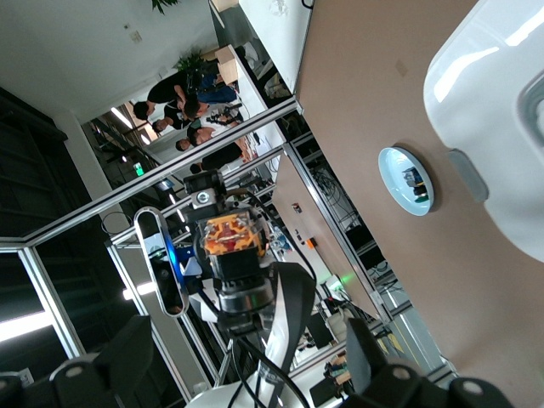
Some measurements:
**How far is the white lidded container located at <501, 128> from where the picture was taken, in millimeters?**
286 millimeters.

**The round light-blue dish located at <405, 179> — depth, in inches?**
29.8 inches.

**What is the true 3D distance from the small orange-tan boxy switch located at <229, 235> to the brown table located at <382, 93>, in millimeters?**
611 millimeters.

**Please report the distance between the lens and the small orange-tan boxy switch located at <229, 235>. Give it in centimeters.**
24.2 centimeters.

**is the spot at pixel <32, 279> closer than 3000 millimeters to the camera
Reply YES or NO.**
YES.

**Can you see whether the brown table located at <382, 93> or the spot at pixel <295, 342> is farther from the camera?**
The brown table located at <382, 93>.

